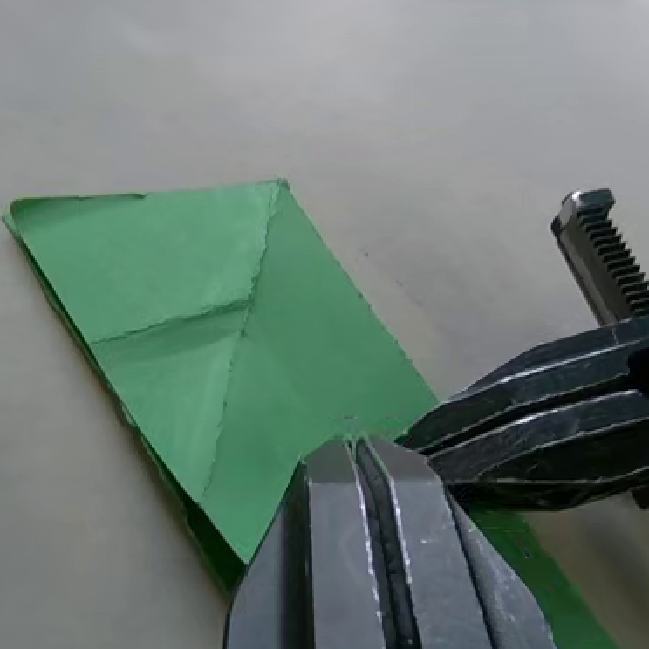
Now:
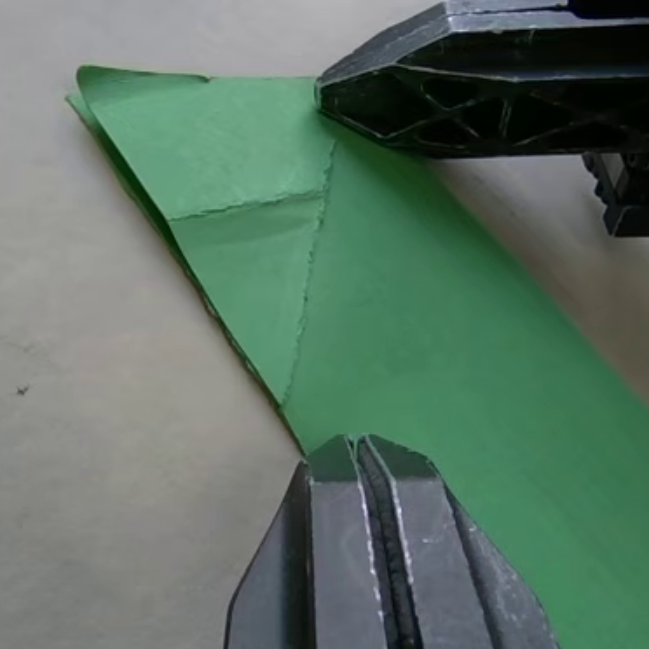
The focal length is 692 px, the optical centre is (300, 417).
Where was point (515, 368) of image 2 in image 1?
hidden
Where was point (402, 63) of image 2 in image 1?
moved
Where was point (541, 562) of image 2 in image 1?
out of view
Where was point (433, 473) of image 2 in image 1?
on the gripper
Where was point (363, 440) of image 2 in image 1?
on the gripper
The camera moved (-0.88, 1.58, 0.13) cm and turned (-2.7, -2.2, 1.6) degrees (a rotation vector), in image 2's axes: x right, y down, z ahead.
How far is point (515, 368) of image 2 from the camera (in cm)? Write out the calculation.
In image 1: hidden, so can't triangulate
Depth by eye ≈ 12.8 cm
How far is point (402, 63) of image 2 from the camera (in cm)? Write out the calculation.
In image 1: it moved, so can't triangulate
Depth by eye ≈ 12.9 cm
